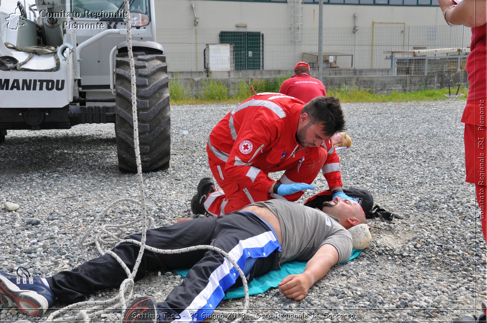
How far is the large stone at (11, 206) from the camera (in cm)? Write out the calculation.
Endpoints: (3, 204), (19, 207)
True span ≈ 13.0 cm
Span in pixels = √((19 - 3)² + (207 - 204)²) = 16 px
Focal length ≈ 410 px
Depth = focal length × true span / span in pixels = 410 × 13.0 / 16 = 333.1 cm
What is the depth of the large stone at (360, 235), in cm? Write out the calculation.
Endpoints: (357, 224), (364, 248)
True span ≈ 16.2 cm
Span in pixels = √((364 - 357)² + (248 - 224)²) = 25 px
Depth = focal length × true span / span in pixels = 410 × 16.2 / 25 = 265.7 cm
